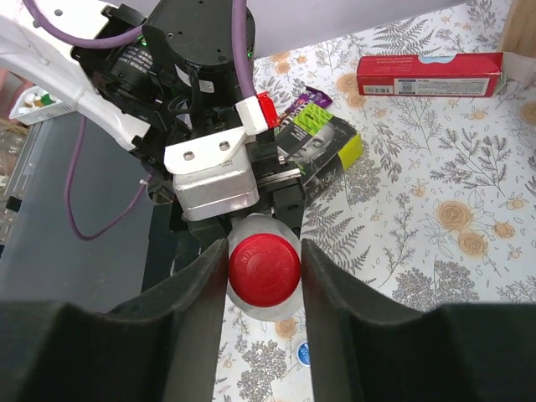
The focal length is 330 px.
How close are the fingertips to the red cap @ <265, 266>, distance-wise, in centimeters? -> Roughly 1.3 centimeters.
